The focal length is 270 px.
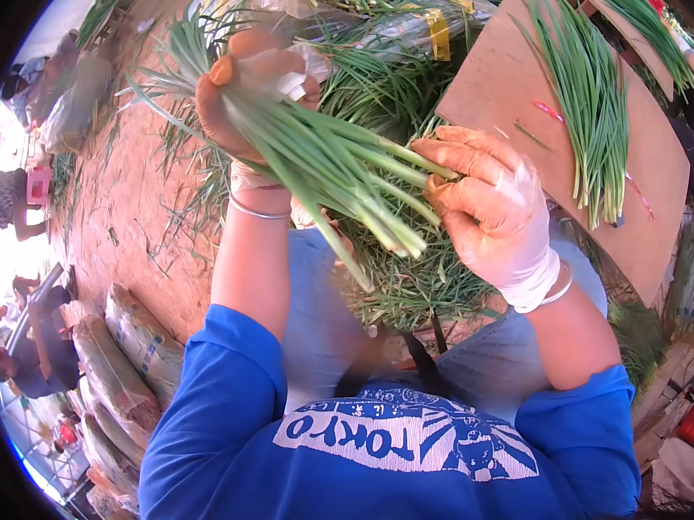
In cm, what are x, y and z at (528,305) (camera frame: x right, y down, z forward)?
(13.8, 3.6, 16.9)

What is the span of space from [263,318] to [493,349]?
0.997ft

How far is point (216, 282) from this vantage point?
260 millimetres

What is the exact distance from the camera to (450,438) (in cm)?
17.2

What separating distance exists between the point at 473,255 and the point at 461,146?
74mm

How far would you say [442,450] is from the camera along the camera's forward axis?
159 millimetres

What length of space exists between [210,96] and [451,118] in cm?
28.8

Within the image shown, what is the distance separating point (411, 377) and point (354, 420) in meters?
0.225

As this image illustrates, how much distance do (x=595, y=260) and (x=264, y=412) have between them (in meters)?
1.039

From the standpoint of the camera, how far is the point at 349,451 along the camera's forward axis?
0.562 ft

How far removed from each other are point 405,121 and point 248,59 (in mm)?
463

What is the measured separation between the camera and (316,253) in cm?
39.5

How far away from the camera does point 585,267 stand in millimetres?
248

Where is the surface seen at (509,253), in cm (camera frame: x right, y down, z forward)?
(10.1, -0.4, 14.5)

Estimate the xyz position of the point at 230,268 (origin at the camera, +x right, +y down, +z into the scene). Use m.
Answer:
(-0.117, 0.009, 0.251)

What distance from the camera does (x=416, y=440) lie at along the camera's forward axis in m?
0.177

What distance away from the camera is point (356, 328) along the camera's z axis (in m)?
0.389

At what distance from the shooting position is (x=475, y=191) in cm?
13.5
